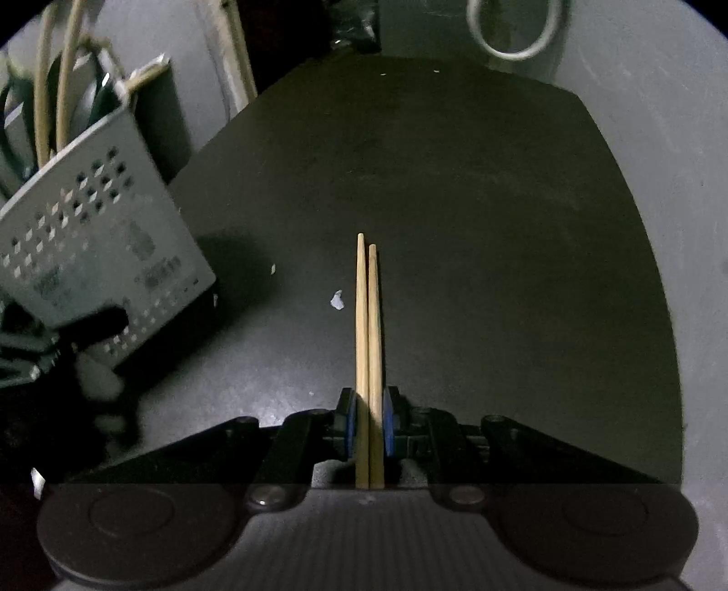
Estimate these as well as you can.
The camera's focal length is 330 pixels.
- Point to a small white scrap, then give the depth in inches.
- (337, 300), 8.2 in
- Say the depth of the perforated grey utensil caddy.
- 5.2 in
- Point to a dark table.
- (501, 205)
